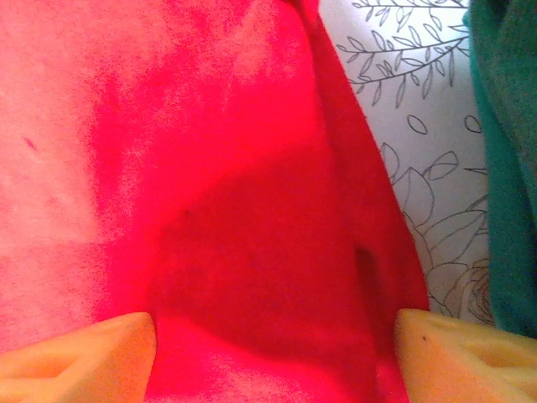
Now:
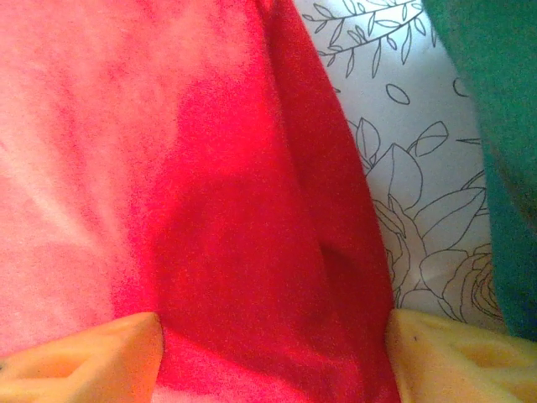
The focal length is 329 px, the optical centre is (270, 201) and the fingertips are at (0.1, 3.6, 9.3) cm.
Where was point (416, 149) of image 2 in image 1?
[430, 173]
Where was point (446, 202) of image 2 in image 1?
[452, 222]
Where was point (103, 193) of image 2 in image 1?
[132, 193]
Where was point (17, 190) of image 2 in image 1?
[42, 188]
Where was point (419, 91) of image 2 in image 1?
[435, 124]
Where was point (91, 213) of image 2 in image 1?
[117, 213]
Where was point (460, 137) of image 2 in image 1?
[468, 166]
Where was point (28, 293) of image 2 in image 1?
[39, 292]
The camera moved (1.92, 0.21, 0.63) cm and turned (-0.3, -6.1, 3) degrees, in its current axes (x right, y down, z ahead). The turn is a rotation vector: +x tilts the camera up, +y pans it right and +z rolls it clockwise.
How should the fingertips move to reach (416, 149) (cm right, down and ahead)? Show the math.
Match in image 1: (430, 173)
Lens distortion: small
With the camera's turn undone = (430, 173) rotated by (0.3, 6.1, -3) degrees = (474, 160)
Shift in x = 474 - 416 = 58 px
Pixels from centre = 474 - 270 = 204 px
Depth = (focal length * move right - pixels from centre * move ahead) / shift = (329 * 1.92 - 204 * 0.63) / 58 = (631.68 - 128.52) / 58 = 503.16 / 58 = 8.7 cm
Right of the camera = (x - centre x) * depth / focal length = (416 - 270) * 8.7 / 329 = 3.9 cm
Down from the camera = (y - centre y) * depth / focal length = (149 - 201) * 8.7 / 329 = -1.4 cm
Offset = (right, down, depth) - fingertips = (3.9, -1.4, 8.7) - (0.1, 3.6, 9.3) = (3.8, -5.0, -0.6) cm
Would closing now pinch that exact spot? no
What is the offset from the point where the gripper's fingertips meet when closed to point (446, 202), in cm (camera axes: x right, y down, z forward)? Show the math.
Match in image 1: (452, 222)
Lens distortion: small
With the camera's turn undone = (452, 222) rotated by (0.3, 6.1, -3) degrees = (502, 210)
Shift in x = 502 - 446 = 56 px
Pixels from centre = 502 - 270 = 232 px
Depth = (focal length * move right - pixels from centre * move ahead) / shift = (329 * 1.92 - 232 * 0.63) / 56 = (631.68 - 146.16) / 56 = 485.52 / 56 = 8.7 cm
Right of the camera = (x - centre x) * depth / focal length = (446 - 270) * 8.7 / 329 = 4.7 cm
Down from the camera = (y - centre y) * depth / focal length = (202 - 201) * 8.7 / 329 = 0.0 cm
Offset = (right, down, depth) - fingertips = (4.7, 0.0, 8.7) - (0.1, 3.6, 9.3) = (4.6, -3.6, -0.6) cm
Would closing now pinch that exact spot? no
